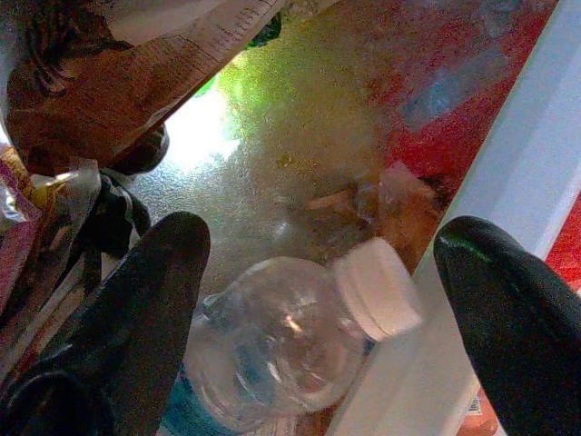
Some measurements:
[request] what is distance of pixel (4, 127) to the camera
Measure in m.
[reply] 0.242 m
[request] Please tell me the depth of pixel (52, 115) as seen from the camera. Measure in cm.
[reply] 23.9 cm
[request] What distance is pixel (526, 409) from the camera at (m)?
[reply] 0.069 m
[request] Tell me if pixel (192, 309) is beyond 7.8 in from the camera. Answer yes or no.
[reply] No
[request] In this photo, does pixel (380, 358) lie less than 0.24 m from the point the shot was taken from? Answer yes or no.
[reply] Yes
